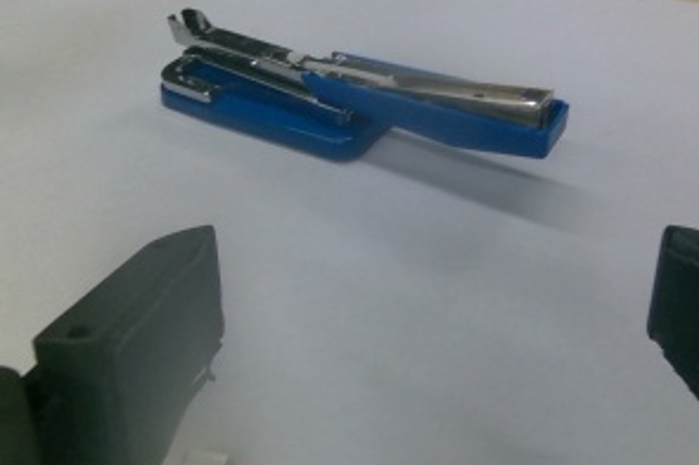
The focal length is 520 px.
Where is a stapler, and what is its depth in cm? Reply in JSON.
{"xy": [316, 103], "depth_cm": 23.6}
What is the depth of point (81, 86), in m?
0.309
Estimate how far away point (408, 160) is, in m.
0.231
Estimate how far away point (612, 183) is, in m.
0.209
